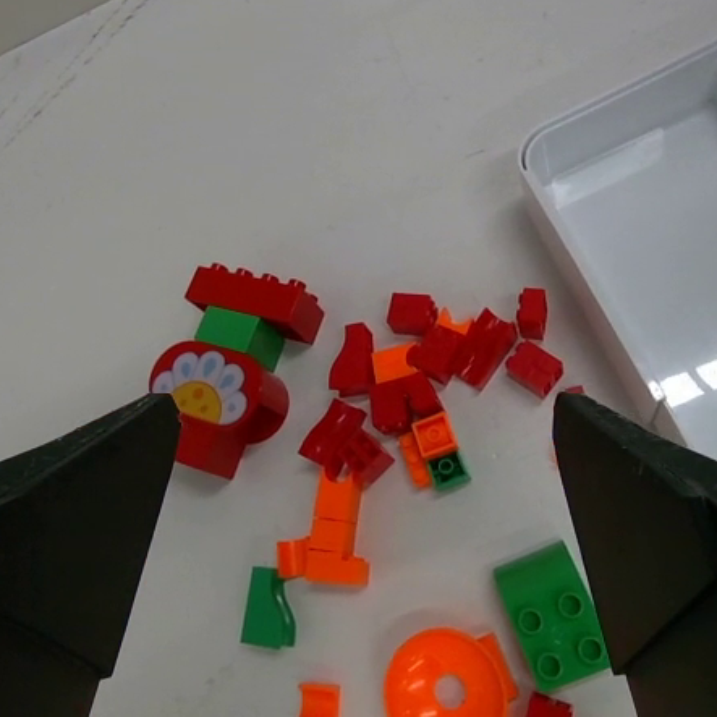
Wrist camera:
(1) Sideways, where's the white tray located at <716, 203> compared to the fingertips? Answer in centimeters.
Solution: 15.8 centimeters to the right.
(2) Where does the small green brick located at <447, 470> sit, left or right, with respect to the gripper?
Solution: Right.
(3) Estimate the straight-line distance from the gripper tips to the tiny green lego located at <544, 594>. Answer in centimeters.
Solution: Approx. 14.0 centimeters.
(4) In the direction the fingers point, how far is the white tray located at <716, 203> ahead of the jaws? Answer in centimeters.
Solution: Approx. 14.8 centimeters.
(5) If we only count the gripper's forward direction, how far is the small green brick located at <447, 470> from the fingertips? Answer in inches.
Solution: Approx. 1.9 inches.
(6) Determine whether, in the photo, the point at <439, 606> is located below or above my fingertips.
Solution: Below.
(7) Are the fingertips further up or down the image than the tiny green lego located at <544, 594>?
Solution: Up.
